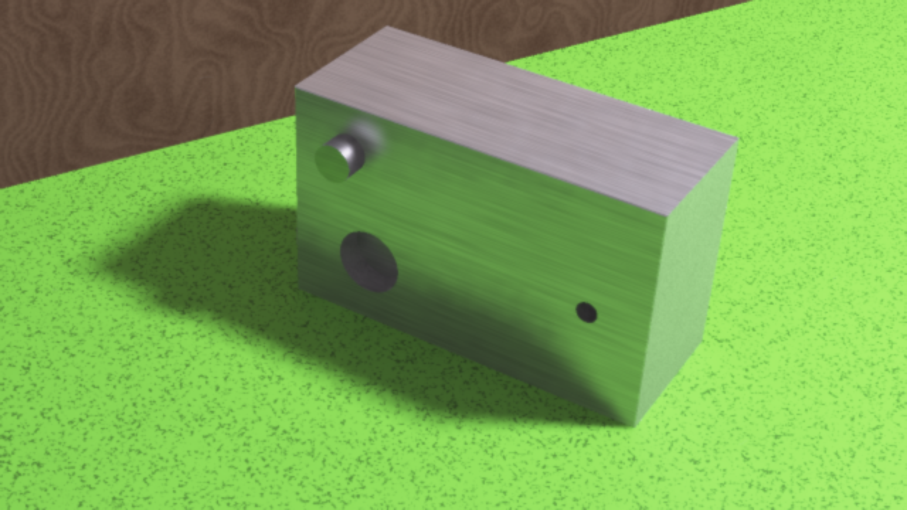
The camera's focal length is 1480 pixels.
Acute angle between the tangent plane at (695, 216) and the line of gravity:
0 degrees
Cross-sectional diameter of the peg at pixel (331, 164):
17 millimeters
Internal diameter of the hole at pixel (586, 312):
10 millimeters
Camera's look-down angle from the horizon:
35 degrees
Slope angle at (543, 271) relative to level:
90 degrees
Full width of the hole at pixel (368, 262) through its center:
30 millimeters
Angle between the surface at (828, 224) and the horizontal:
0 degrees
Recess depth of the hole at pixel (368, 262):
13 millimeters
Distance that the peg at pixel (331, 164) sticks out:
12 millimeters
